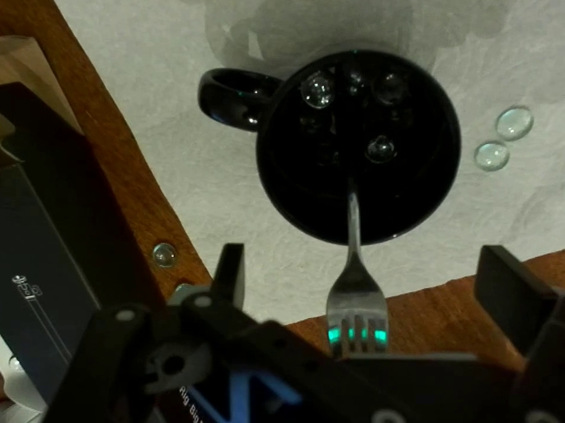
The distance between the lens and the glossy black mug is 199 millimetres.
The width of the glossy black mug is 81 millimetres.
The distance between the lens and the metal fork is 172 millimetres.
